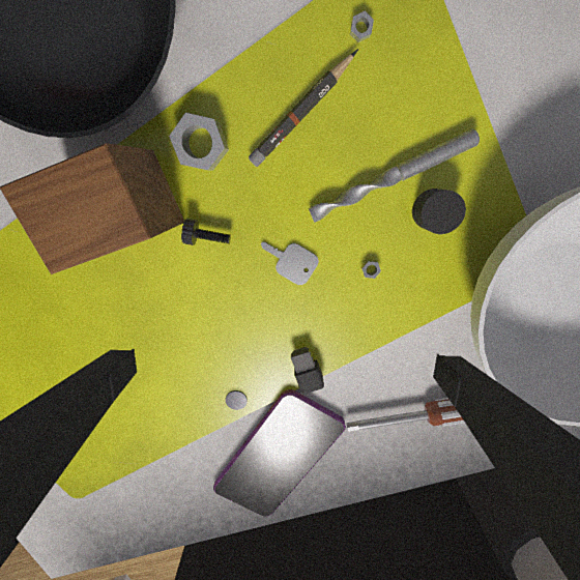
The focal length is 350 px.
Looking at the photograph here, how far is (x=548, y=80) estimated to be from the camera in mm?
231

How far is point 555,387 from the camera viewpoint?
27.0 centimetres

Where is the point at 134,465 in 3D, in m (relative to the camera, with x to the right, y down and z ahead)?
(-0.155, 0.174, 0.343)

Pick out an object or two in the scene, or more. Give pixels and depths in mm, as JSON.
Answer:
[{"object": "block", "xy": [93, 204], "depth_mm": 195}, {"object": "bolt", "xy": [197, 232], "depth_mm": 254}, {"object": "nut", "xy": [374, 272], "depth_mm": 271}, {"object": "plug", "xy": [307, 371], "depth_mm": 288}, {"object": "key", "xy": [293, 262], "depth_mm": 270}, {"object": "pencil", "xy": [299, 111], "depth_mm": 230}]

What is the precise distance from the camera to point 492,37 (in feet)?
0.73

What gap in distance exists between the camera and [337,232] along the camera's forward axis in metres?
0.27

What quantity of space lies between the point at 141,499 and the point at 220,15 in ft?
1.42

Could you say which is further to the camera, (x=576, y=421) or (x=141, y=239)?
(x=576, y=421)

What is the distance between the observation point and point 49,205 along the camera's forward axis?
0.20 meters

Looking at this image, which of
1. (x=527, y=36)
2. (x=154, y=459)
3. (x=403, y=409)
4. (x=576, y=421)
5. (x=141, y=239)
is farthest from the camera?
(x=154, y=459)

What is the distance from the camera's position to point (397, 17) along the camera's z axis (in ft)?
0.72

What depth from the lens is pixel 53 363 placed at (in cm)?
30.7

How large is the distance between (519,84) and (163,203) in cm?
25.2

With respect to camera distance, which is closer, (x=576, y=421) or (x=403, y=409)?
(x=576, y=421)

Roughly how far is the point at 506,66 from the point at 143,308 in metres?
0.32

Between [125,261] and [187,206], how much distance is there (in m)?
0.07

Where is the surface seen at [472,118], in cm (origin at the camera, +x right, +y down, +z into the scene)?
(12.6, -11.8, 23.8)

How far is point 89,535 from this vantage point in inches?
14.87
